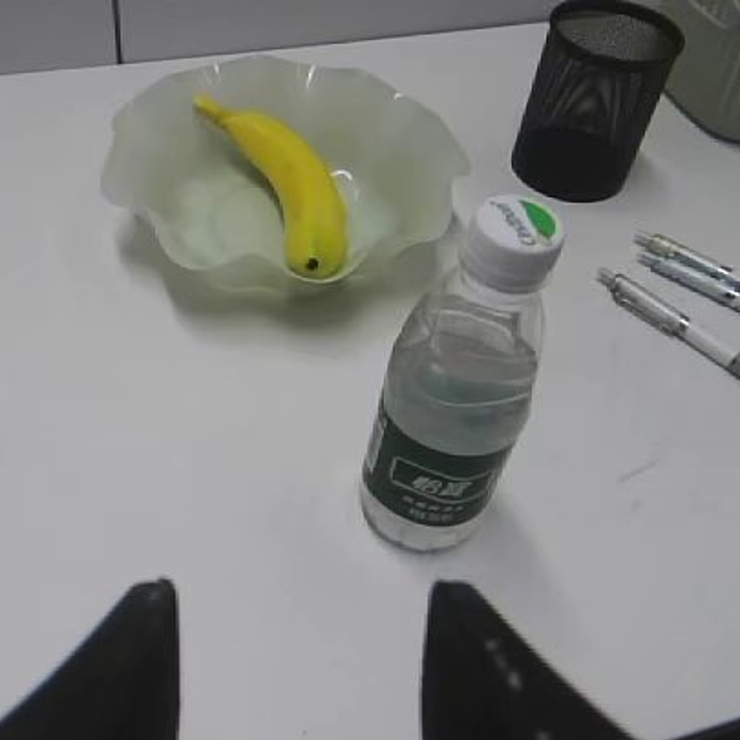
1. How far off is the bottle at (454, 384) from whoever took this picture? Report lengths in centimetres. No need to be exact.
33
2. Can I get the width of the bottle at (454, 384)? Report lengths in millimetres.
55
